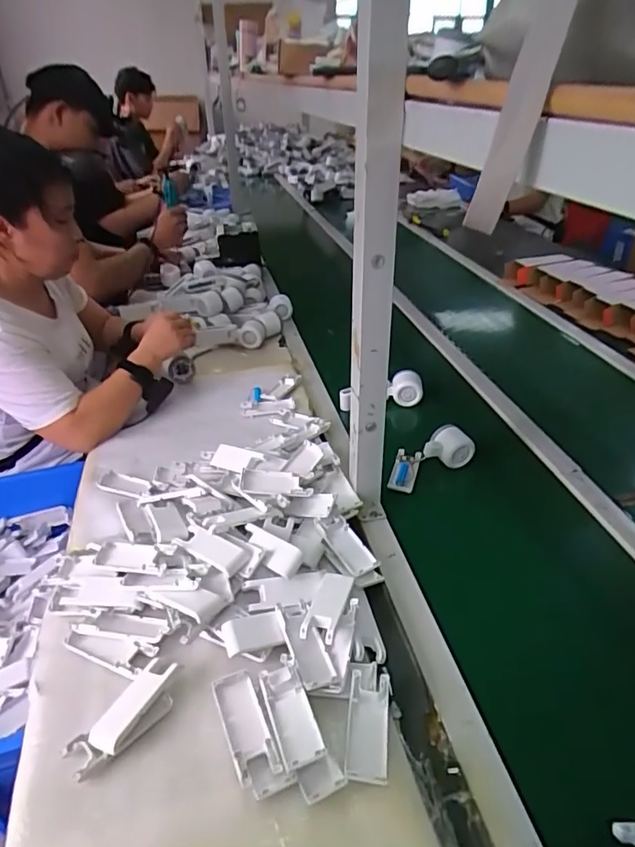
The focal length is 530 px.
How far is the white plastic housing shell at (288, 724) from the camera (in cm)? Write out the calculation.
Edge pixels: (275, 669), (308, 765)
Real size ≈ 10.1 cm
Apparent size = √((308 − 275)² + (765 − 669)²) = 102 px
Distance = focal length × real size / apparent size = 530 × 10.1 / 102 = 52.5 cm
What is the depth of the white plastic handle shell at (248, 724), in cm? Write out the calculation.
Edge pixels: (233, 674), (272, 792)
Real size ≈ 12.3 cm
Apparent size = √((272 − 233)² + (792 − 674)²) = 124 px
Distance = focal length × real size / apparent size = 530 × 12.3 / 124 = 52.6 cm
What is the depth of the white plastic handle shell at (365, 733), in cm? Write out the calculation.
Edge pixels: (360, 669), (357, 782)
Real size ≈ 11.1 cm
Apparent size = √((360 − 357)² + (782 − 669)²) = 113 px
Distance = focal length × real size / apparent size = 530 × 11.1 / 113 = 52.1 cm
